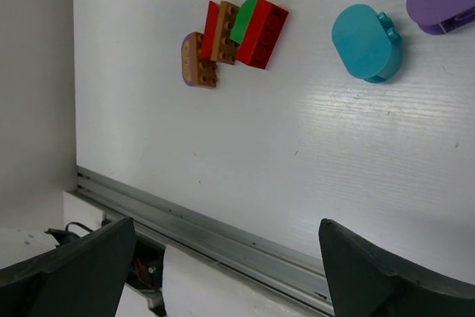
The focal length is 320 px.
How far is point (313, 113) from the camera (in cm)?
33.1
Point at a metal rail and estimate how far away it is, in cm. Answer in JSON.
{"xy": [215, 236], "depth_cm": 45.6}
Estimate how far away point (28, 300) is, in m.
0.08
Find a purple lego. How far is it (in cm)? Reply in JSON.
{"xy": [449, 6], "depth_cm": 22.1}
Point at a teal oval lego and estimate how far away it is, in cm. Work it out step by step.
Position in the image: (367, 43)
Edge pixels: (350, 7), (386, 79)
Size in the image = sqrt((386 - 350)^2 + (79 - 7)^2) = 80 px
True size: about 6.6 cm
Depth = focal length * true size / size in the image = 320 * 6.6 / 80 = 26.4 cm
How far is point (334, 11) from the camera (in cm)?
30.5
